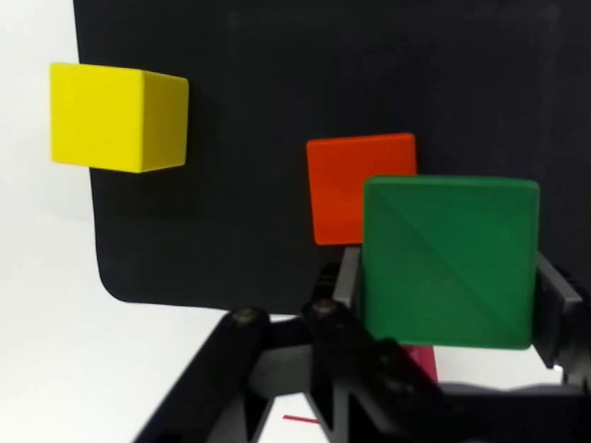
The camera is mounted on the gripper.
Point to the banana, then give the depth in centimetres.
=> Banana not found
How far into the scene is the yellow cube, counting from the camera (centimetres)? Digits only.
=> 26.2
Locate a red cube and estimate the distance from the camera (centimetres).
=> (338, 189), 23.9 centimeters
